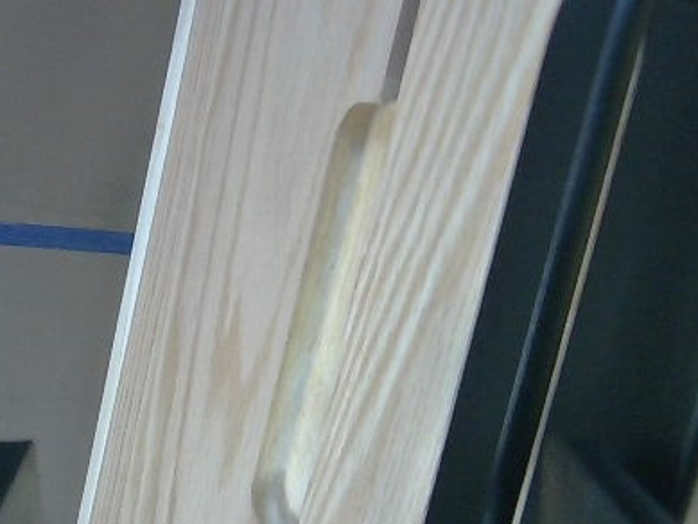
Looking down from my wrist, is the long black metal bar handle @ (510, 372) off to my left? Format: JSON
=> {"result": false}
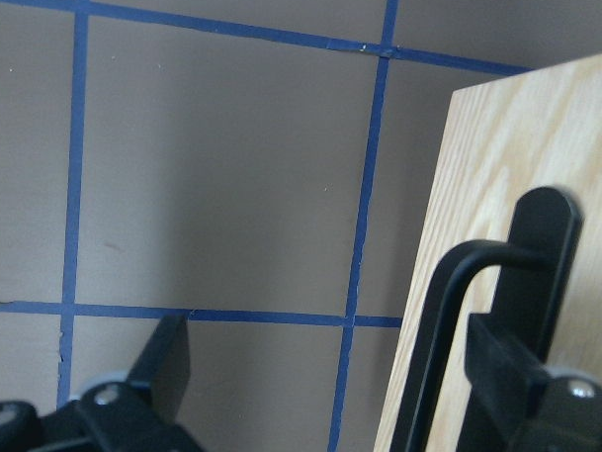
Looking down from my wrist, is the handle @ (435, 322) off to my left? Format: JSON
=> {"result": false}
